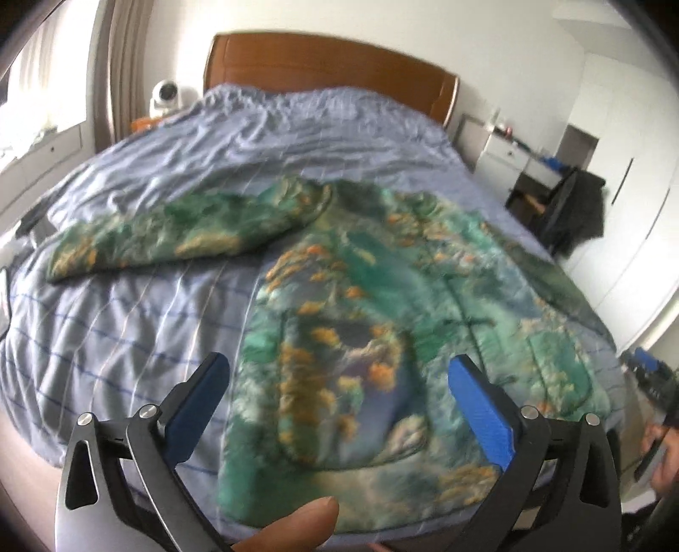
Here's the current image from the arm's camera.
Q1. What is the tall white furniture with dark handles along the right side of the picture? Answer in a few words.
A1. A white wardrobe

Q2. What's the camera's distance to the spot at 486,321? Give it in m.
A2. 0.314

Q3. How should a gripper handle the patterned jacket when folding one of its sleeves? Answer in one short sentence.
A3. Pinch the sleeve gently near the cuff and fold it slowly inward over the body.

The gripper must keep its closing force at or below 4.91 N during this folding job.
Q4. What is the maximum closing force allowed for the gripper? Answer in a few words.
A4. 4.91 N

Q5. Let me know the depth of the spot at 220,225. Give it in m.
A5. 0.324

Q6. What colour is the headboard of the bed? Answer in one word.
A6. Brown

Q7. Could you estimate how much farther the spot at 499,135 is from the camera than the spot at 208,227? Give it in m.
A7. 1.176

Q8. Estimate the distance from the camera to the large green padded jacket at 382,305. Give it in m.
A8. 0.292

